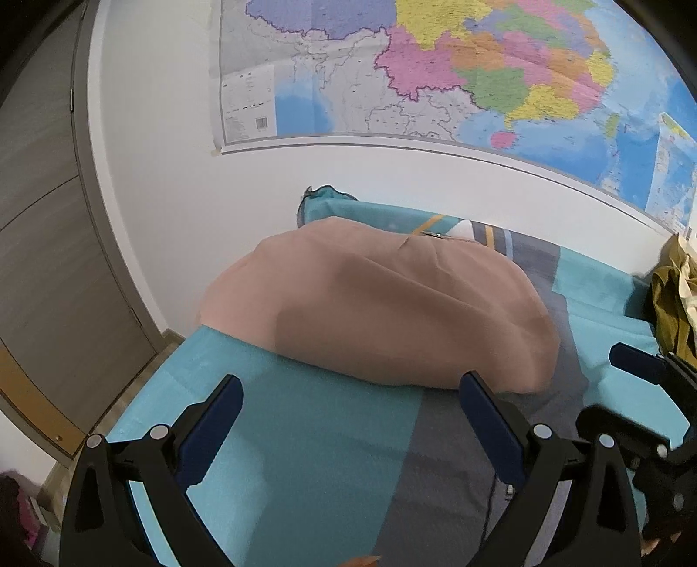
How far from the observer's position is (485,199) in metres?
0.330

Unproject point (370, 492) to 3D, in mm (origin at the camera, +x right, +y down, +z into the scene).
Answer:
(14, 124, 142)

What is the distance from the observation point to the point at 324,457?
162 mm

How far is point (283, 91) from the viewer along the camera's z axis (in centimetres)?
32.8

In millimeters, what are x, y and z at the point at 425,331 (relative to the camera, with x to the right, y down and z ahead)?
(63, 25, 216)

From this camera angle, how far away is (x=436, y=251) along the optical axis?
29.1 centimetres

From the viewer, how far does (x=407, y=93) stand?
0.279 metres

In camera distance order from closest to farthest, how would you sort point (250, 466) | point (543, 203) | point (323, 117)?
point (250, 466) → point (543, 203) → point (323, 117)

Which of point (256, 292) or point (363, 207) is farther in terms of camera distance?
point (363, 207)

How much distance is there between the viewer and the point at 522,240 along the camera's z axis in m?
0.327

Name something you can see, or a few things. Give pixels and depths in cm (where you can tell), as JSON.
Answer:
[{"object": "beige garment", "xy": [384, 305], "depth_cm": 23.7}, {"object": "large map", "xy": [436, 74]}, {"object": "olive garment", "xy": [673, 297]}]

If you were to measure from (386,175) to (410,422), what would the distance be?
1.102ft

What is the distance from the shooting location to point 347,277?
264mm

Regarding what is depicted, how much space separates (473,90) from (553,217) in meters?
0.212

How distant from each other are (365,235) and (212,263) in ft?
1.683

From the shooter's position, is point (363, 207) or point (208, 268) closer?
point (363, 207)

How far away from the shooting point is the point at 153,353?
1097mm

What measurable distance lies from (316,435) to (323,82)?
442 mm
